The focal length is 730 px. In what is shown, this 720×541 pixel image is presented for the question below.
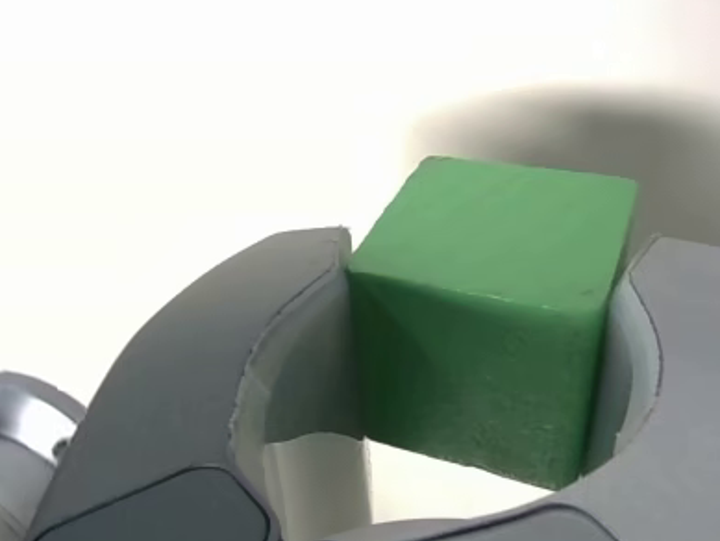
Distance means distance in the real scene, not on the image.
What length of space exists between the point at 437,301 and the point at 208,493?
46 mm

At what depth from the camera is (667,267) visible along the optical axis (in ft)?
0.311

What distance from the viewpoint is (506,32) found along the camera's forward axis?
196mm

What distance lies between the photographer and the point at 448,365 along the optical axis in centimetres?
11.1

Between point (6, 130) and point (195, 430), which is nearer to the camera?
point (195, 430)

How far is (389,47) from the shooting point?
0.209 meters

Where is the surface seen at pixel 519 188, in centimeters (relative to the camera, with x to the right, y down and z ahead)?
(2.7, -1.4, 12.5)

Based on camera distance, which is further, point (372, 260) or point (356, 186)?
point (356, 186)

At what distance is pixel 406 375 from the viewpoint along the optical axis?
115 mm

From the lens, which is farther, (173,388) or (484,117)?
(484,117)

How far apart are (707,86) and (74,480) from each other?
17.5cm

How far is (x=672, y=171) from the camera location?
19.9 cm

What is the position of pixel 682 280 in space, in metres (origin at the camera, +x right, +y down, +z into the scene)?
(0.041, 0.001, 0.092)

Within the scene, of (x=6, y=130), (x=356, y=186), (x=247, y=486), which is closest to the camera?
(x=247, y=486)

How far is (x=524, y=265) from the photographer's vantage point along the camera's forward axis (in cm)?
10.7

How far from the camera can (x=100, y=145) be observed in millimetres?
267

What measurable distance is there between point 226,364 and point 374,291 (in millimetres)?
29

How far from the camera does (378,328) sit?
11.2 cm

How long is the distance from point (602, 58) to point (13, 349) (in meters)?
0.304

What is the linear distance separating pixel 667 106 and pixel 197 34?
0.140m

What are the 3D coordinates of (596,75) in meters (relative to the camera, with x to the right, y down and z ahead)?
(0.062, -0.051, 0.193)

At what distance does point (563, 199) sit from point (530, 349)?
1.20 inches

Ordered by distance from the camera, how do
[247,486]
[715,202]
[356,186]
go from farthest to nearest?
[356,186] → [715,202] → [247,486]
